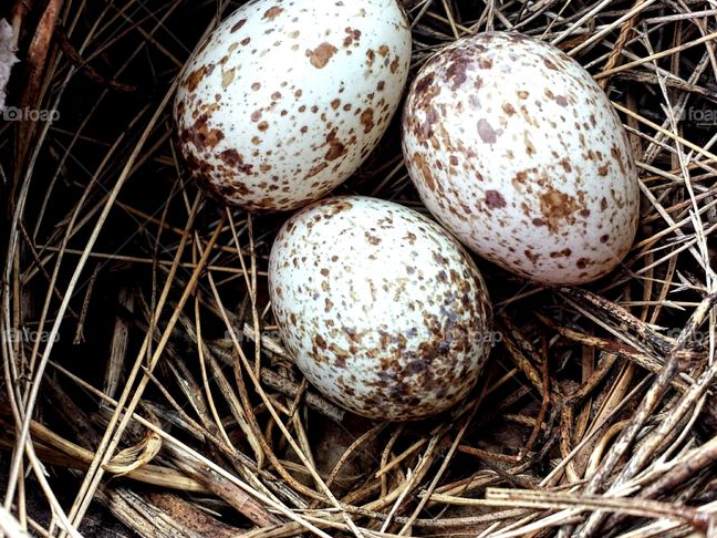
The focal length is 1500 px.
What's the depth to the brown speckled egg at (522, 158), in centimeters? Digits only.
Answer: 12.9
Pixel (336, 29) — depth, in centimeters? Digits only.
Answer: 13.2
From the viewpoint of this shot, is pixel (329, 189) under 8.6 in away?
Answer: Yes.
